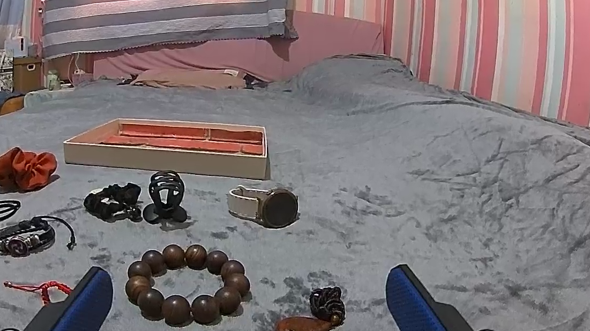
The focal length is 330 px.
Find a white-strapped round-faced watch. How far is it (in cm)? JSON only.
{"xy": [266, 206], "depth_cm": 34.7}
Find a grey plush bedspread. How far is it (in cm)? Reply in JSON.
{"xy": [435, 182], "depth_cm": 45.5}
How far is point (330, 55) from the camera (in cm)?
205.7
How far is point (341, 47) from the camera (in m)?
2.050
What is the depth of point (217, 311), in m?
0.211
